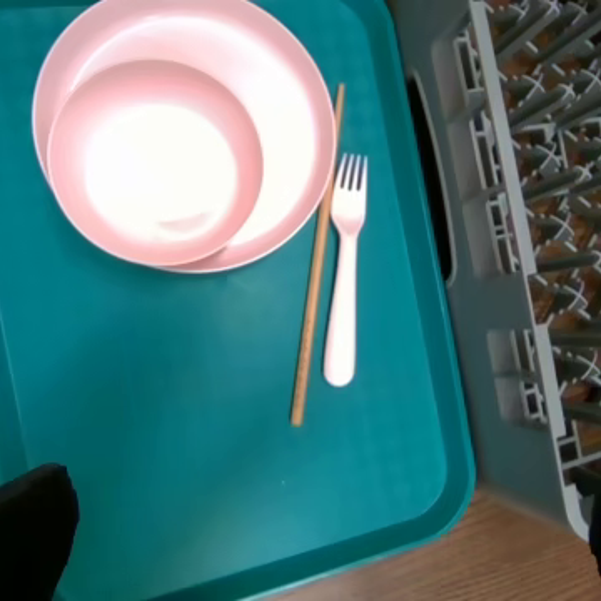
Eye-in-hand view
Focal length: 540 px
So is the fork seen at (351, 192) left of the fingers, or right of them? Right.
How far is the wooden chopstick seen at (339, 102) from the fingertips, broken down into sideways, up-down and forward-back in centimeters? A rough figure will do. Right 0 centimeters / up 3 centimeters / forward 34 centimeters.
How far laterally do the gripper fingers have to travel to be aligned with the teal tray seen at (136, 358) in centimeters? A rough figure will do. Left 13 centimeters.
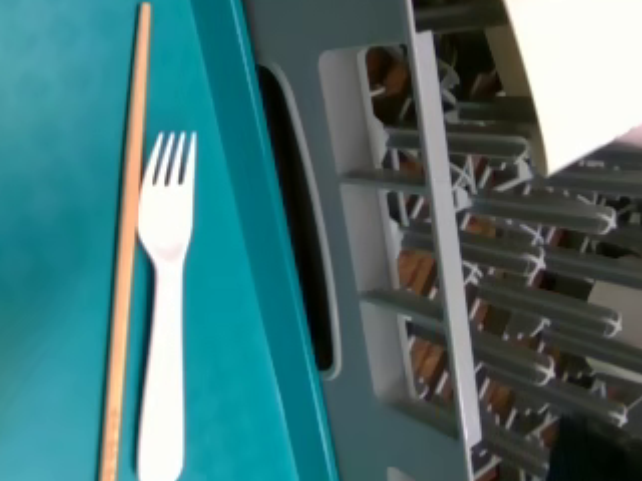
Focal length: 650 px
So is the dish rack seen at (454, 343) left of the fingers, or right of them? Right.
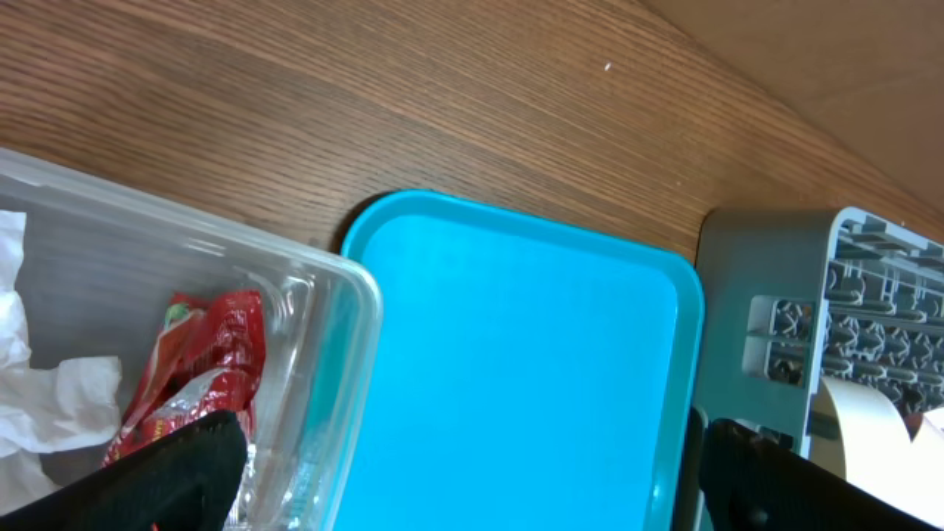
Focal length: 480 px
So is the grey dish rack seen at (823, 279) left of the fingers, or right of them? Right.
